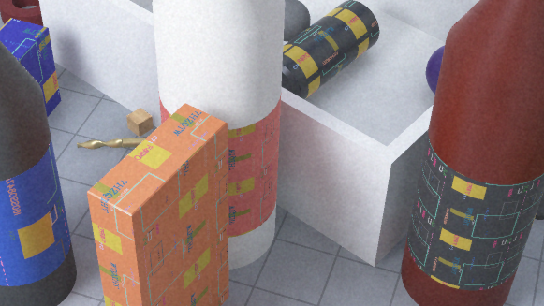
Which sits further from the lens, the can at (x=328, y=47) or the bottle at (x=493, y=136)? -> the can
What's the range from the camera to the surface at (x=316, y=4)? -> 1003mm
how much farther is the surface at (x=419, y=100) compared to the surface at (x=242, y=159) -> 232mm
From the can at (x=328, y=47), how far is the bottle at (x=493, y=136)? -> 318mm
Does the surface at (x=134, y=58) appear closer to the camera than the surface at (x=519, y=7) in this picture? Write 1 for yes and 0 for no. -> 0
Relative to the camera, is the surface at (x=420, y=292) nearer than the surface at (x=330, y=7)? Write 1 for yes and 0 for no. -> 1
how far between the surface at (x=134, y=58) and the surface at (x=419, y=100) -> 277mm
